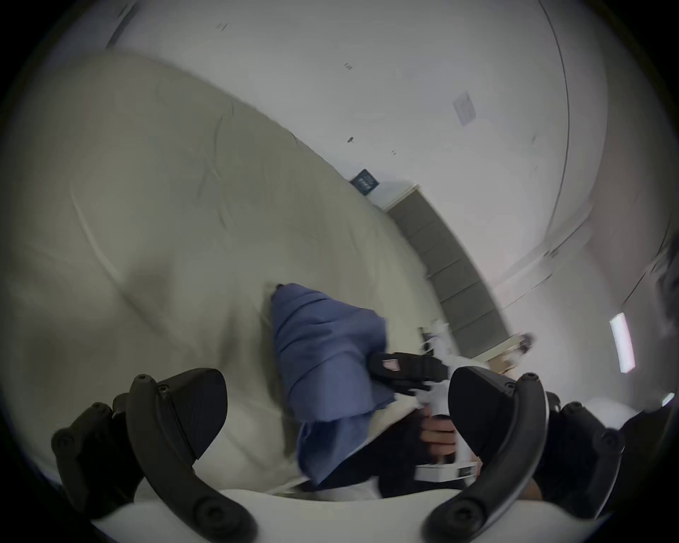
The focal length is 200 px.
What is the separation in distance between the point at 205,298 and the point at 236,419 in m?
0.105

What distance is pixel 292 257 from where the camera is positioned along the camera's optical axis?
294mm

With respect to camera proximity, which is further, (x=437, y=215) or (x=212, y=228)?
(x=437, y=215)

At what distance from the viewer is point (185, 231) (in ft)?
0.535

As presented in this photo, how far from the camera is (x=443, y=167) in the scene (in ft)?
4.180

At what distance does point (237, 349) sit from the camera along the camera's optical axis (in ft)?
0.500

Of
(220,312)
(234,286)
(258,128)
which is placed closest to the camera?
(220,312)

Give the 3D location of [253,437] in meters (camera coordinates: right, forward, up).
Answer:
(-0.068, 0.113, -0.130)

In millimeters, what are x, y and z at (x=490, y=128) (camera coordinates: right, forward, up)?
(1177, 999, 1126)

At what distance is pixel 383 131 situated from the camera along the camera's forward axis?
993 millimetres

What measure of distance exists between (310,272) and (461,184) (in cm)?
174.6

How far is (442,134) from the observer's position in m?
1.049

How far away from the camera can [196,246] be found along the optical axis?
167 mm

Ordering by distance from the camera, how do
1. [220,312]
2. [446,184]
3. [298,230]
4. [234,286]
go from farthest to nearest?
[446,184] → [298,230] → [234,286] → [220,312]

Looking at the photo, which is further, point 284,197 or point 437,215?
point 437,215

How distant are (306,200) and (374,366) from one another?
0.383 m

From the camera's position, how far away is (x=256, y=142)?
41.7 cm

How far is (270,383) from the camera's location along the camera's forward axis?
0.158 metres

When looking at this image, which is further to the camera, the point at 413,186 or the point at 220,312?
the point at 413,186

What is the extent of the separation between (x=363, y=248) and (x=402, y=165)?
0.984 m

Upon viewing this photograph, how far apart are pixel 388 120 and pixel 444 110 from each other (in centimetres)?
41.4

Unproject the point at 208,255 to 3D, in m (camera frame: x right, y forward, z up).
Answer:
(-0.133, 0.176, 0.017)

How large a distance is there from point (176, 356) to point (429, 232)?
1278mm
